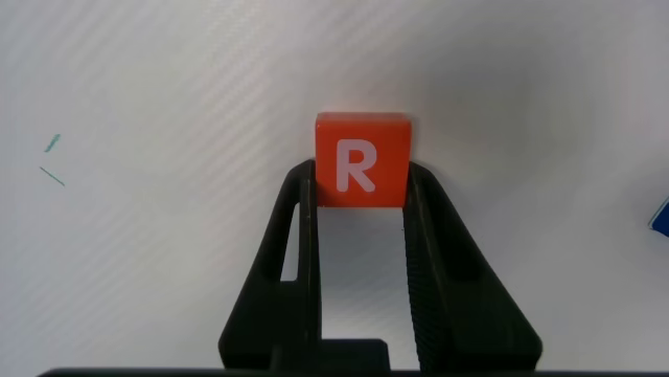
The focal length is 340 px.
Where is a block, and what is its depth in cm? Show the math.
Pixel: (363, 139)
Opposite edges: (316, 160), (409, 160)
Apparent size = 409 − 316 = 93 px
Physical size ≈ 2.8 cm
Distance = focal length × physical size ÷ apparent size = 340 × 2.8 ÷ 93 = 10.2 cm
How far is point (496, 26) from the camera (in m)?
0.09
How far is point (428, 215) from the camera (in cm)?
9.2
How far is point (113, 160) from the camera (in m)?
0.12
